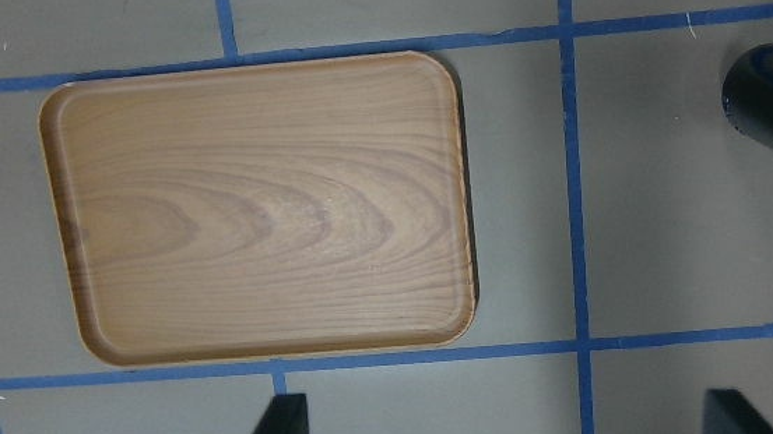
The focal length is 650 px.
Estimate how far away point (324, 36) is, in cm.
46.7
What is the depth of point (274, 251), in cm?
49.6
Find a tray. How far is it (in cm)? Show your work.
Position in the image: (259, 211)
Edge pixels: (61, 229), (466, 194)
Size in the image = √((466 - 61)² + (229 - 194)²) = 407 px
Real size ≈ 31.2 cm
Distance = focal length · real size / size in the image = 650 · 31.2 / 407 = 49.8 cm
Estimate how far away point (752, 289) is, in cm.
49.1
